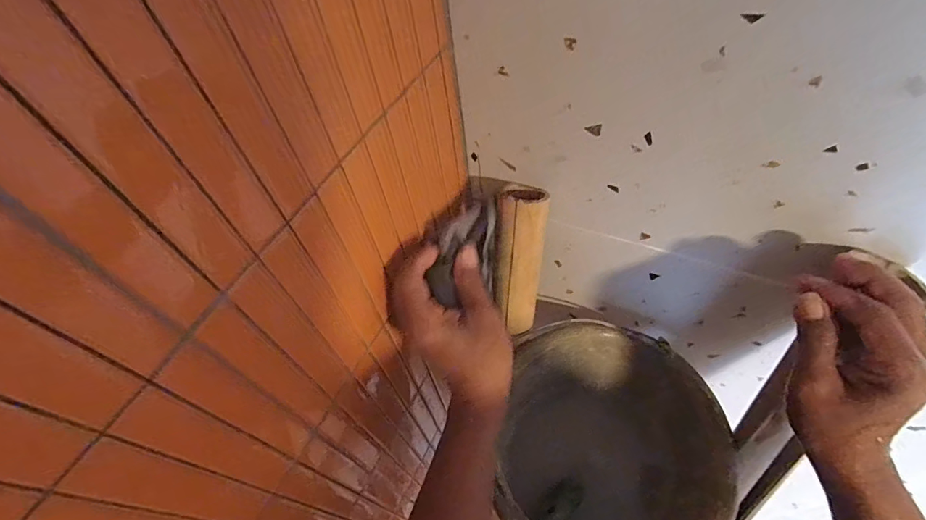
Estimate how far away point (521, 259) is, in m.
0.410
